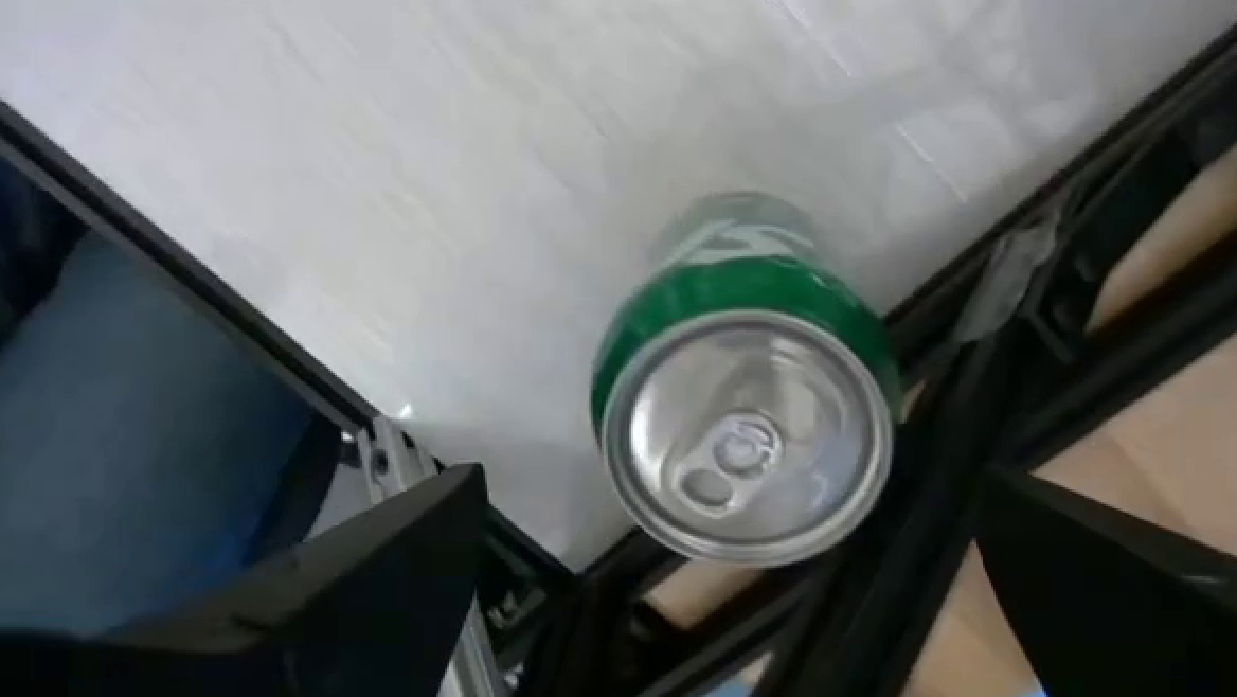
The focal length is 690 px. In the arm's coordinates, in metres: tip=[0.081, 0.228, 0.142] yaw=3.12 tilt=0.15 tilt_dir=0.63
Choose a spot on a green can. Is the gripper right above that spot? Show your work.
Green can: pixel (755, 414)
Where the gripper would land: (739, 426)
Error right in the image ≈ 0.003 m
Error up in the image ≈ 0.002 m
Image right, in the arm's axes = (cos(yaw), sin(yaw)) = (cos(3.12), sin(3.12)) = (-1.000, 0.022)
Image up, in the arm's axes = (-sin(yaw), cos(yaw)) = (-0.022, -1.000)
Move = error right × image right + error up × image up = 0.003 × (-1.000, 0.022) + 0.002 × (-0.022, -1.000) = (-0.003, -0.002) m
Target = tip + move = (0.081, 0.228) + (-0.003, -0.002) = (0.078, 0.226) m
Distance to move = √((-0.003)² + (-0.002)²) = 0.004 m
Lined up (within 0.02 m)? 0.004 < 0.02, so yes
